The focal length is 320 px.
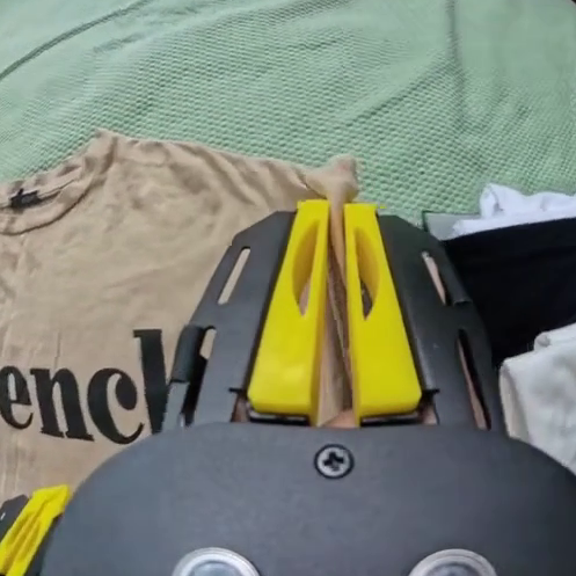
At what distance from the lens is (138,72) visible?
0.907ft

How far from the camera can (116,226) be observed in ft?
0.836

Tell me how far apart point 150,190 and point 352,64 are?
0.233 meters

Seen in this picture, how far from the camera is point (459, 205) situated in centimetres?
24.3

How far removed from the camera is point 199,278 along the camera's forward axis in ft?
0.799

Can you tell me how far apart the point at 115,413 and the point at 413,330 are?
0.823 feet

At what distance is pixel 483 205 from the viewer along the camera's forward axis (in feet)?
0.620

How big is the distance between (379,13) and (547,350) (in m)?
0.399

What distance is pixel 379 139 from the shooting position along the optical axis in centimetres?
25.2

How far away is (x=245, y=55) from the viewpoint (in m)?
0.275

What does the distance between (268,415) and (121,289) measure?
22.1 centimetres

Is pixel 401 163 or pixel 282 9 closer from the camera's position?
pixel 401 163

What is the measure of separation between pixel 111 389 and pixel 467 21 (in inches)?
22.36

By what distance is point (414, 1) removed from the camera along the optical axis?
28.7cm

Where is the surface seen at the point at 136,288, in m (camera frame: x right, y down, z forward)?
(-0.120, 0.004, 0.246)

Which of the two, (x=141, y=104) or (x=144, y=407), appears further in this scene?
(x=141, y=104)

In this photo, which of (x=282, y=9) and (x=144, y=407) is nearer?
(x=144, y=407)

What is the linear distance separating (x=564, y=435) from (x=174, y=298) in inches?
10.49

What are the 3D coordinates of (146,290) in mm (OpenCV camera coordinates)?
(-110, 5, 245)

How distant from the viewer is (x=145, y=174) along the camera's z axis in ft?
0.851

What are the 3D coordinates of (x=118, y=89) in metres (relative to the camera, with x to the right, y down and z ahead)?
(-0.187, -0.191, 0.274)
